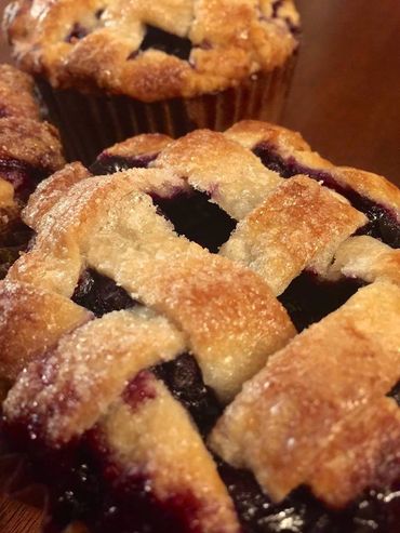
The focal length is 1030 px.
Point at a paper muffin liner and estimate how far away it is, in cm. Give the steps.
Pixel: (159, 117)
Edge pixels: (49, 119), (287, 93)
Size in the image = √((287 - 49)² + (119 - 93)²) = 239 px
Real size ≈ 6.3 cm
Depth = focal length × real size / size in the image = 1030 × 6.3 / 239 = 27.2 cm
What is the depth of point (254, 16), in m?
0.266
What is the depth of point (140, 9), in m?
0.258
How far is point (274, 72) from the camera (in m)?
0.270
